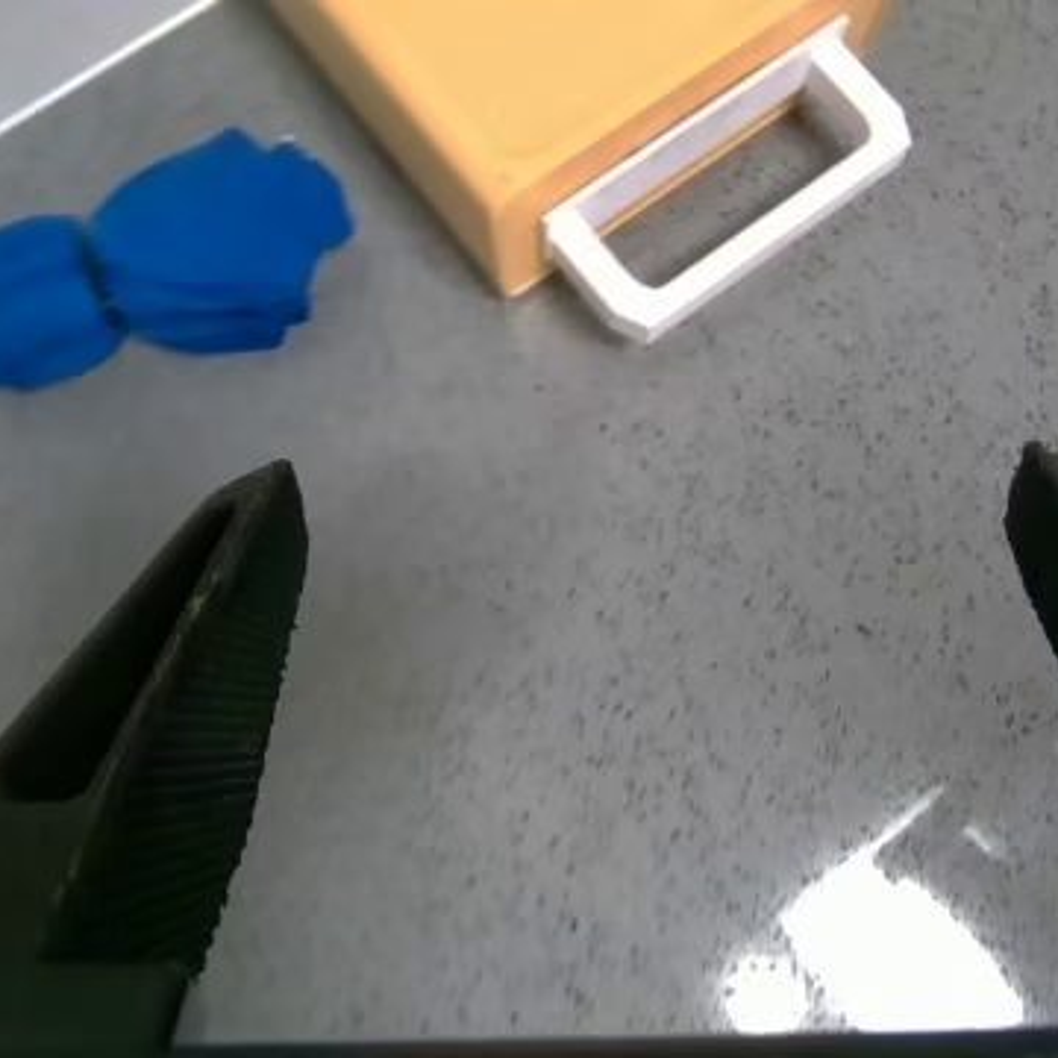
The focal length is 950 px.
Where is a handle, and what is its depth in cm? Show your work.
Position in the image: (818, 72)
Endpoints: (685, 120), (777, 249)
Span in pixels = √((777 − 685)² + (249 − 120)²) = 158 px
Actual span ≈ 6.1 cm
Distance = focal length × actual span ÷ span in pixels = 950 × 6.1 ÷ 158 = 36.7 cm
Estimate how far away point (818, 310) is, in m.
0.403
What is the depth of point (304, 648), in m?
0.370
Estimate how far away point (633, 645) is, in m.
0.372
